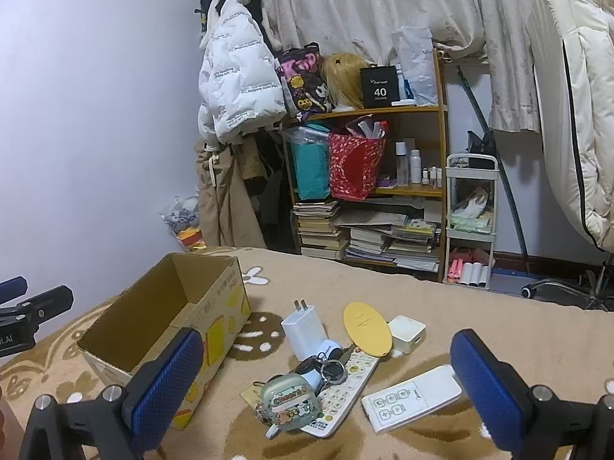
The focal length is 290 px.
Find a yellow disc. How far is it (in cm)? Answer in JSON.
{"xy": [368, 329], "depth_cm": 39.2}
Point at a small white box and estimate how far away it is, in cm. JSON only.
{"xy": [408, 332], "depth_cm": 37.2}
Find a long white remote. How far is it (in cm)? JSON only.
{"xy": [400, 404], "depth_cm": 27.9}
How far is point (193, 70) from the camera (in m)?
1.31
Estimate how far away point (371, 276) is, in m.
0.56
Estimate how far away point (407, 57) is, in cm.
88.8
